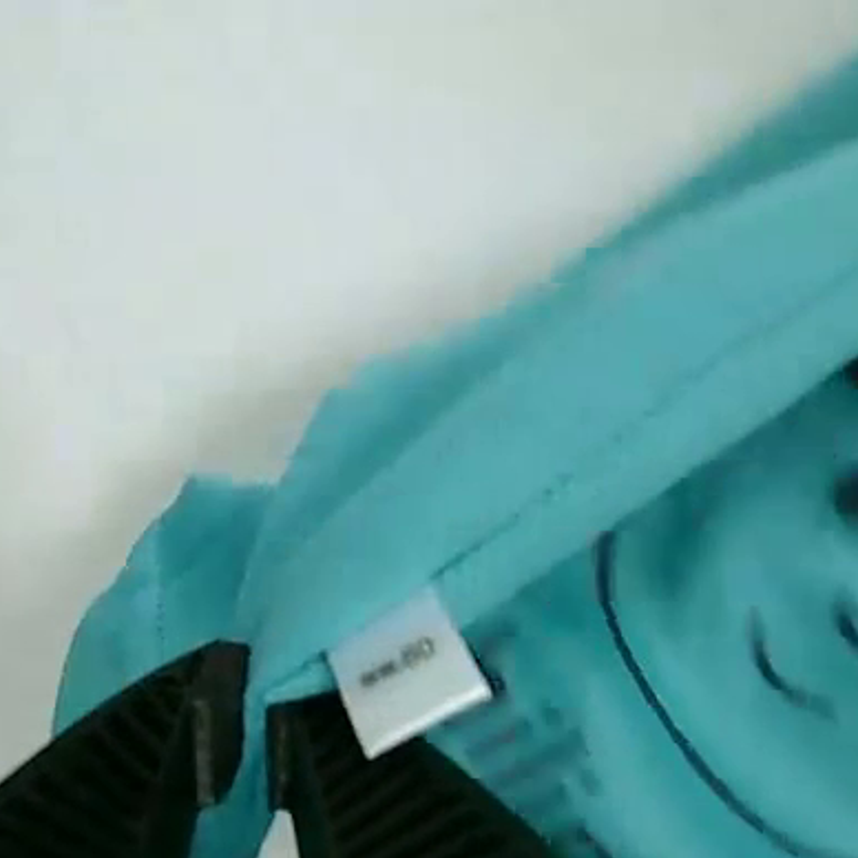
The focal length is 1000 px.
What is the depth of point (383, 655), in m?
0.115
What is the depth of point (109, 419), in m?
0.211
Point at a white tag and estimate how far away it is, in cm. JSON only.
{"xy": [405, 675], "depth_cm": 11.2}
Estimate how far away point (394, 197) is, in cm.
18.9
